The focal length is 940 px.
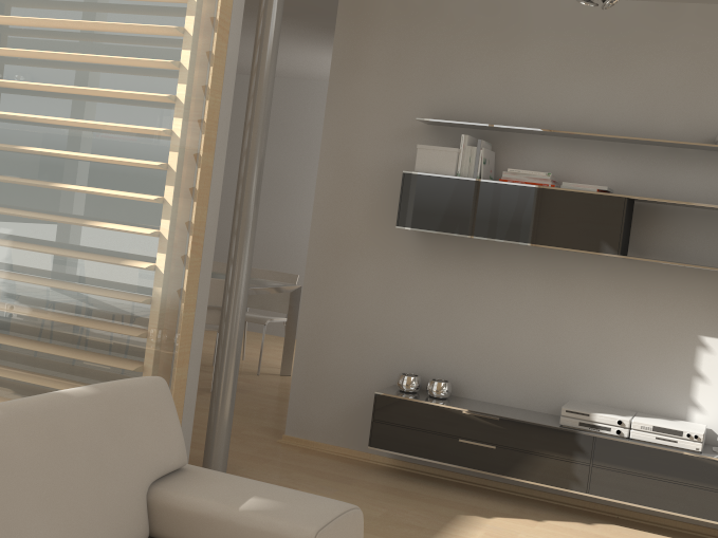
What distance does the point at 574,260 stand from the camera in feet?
16.2

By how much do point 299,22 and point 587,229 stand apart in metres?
3.05

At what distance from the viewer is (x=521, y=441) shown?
15.7ft

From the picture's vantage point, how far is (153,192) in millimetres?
4043

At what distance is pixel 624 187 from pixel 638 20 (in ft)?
2.90

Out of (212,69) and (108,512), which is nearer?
(108,512)

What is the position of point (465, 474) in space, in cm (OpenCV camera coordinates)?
(59, 114, 520)

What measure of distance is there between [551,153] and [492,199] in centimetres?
47

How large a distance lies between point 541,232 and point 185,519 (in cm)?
265

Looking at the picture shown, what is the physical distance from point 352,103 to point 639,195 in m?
1.73

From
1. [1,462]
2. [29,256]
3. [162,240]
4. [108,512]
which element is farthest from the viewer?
[162,240]

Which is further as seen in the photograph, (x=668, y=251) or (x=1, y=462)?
(x=668, y=251)

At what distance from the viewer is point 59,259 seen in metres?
3.58

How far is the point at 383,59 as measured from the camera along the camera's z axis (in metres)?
5.37

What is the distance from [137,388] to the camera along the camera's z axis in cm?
278

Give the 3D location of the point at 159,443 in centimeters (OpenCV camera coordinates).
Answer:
(-57, 50, 276)

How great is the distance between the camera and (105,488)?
252 cm

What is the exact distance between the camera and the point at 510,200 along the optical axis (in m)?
4.78

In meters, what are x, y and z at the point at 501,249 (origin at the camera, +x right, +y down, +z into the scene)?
(0.78, -0.10, 5.11)

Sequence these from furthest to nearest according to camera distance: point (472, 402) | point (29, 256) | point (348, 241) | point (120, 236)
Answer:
point (348, 241) → point (472, 402) → point (120, 236) → point (29, 256)

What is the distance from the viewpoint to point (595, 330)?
16.1 ft

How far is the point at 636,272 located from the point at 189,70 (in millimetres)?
2458

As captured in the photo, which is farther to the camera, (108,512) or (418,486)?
(418,486)
